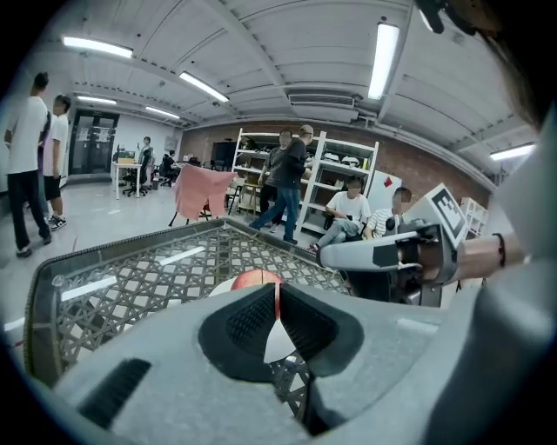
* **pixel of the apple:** x=255, y=279
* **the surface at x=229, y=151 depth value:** 3.37 m
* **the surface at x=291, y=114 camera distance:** 2.82 m
